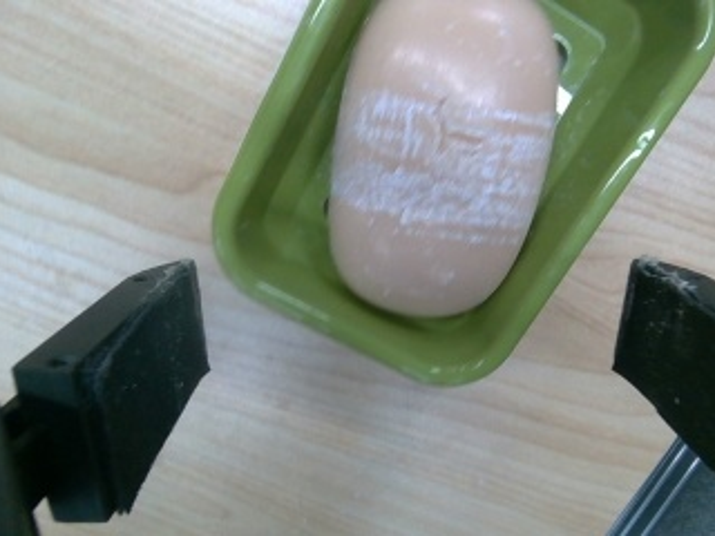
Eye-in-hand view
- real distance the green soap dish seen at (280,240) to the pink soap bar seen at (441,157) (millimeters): 63
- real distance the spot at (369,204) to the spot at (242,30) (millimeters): 75
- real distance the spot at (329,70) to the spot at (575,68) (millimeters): 73
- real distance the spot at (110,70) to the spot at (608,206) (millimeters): 152
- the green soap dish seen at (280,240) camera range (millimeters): 155
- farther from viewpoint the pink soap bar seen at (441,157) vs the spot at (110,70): spot at (110,70)
